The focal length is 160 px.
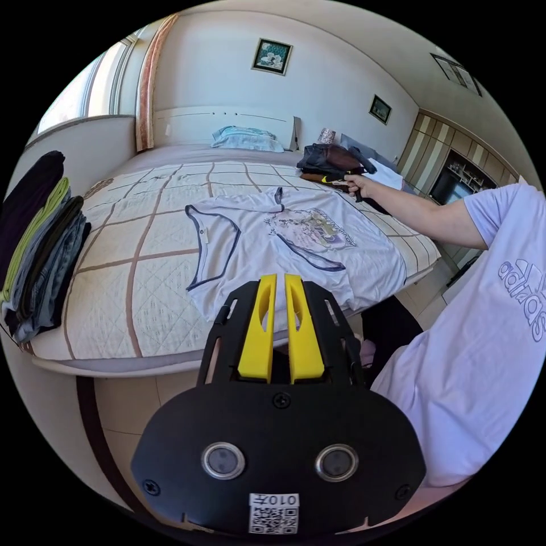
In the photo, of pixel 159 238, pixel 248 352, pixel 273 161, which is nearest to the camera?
pixel 248 352

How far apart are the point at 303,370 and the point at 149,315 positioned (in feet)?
0.892

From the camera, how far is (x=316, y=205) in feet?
1.870

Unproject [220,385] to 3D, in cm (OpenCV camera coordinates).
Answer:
(-2.0, 4.0, 5.0)

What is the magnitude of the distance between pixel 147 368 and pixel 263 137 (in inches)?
80.02

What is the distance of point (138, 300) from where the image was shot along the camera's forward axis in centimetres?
21.7

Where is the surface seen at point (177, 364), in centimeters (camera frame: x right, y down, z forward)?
(-19.1, 16.5, 25.1)

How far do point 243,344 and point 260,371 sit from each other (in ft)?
0.055

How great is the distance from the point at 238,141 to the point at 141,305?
1.757 meters

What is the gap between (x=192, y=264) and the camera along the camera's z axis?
0.278 meters

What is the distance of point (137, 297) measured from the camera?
21.8cm

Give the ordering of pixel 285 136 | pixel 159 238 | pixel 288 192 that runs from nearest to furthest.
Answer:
pixel 159 238, pixel 288 192, pixel 285 136

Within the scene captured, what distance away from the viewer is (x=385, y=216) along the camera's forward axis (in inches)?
29.15

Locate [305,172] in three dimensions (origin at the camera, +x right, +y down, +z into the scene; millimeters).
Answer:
(175, -610, 782)

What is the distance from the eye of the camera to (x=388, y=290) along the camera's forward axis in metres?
0.417

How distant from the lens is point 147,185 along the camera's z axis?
0.473 m

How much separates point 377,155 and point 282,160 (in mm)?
2246

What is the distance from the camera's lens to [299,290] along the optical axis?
0.106m

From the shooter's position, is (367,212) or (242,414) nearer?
(242,414)

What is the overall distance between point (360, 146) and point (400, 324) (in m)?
2.804

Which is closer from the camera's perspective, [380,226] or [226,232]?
[226,232]

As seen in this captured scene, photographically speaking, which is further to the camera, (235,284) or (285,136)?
(285,136)

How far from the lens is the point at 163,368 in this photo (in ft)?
0.798
